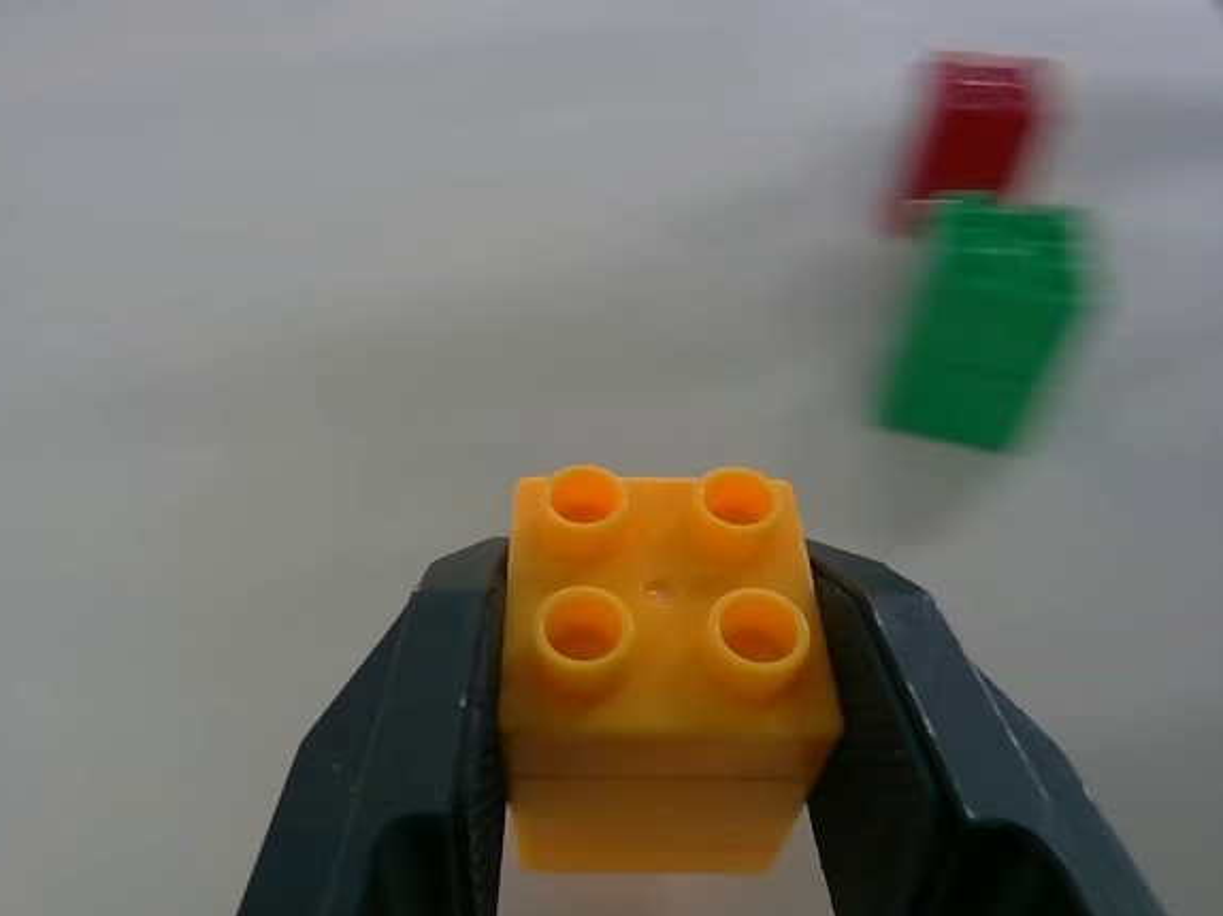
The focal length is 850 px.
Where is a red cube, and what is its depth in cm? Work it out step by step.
Location: (974, 143)
Edges: (919, 130), (1024, 163)
Size in pixels = sqrt((1024 - 919)^2 + (163 - 130)^2) = 110 px
Real size: about 2.8 cm
Distance = focal length * real size / size in pixels = 850 * 2.8 / 110 = 21.6 cm
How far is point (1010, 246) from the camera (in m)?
0.16
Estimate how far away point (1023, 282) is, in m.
0.15
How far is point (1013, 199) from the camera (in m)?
0.22
